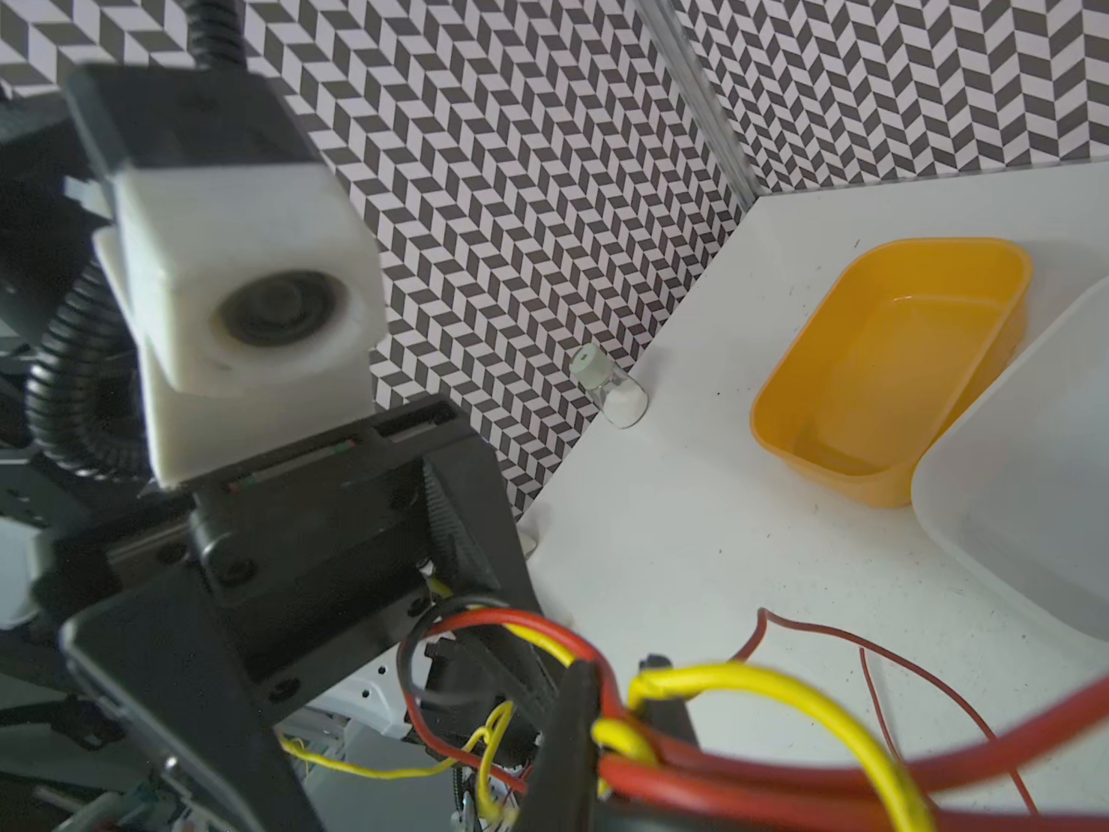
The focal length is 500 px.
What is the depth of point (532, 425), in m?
0.798
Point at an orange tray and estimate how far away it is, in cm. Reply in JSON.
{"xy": [910, 336], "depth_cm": 52.4}
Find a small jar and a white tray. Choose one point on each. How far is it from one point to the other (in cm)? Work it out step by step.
Small jar: pixel (605, 384), depth ≈ 72.1 cm
White tray: pixel (1094, 489), depth ≈ 34.6 cm
Offset in the image plane ≈ 33.7 cm
Depth offset = 72.1 − 34.6 = 37.5 cm
Distance = √(offset in the image plane² + depth offset²) = √(33.7² + 37.5²) = 50.4 cm
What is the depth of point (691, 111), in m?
0.816
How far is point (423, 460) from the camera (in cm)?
13.0
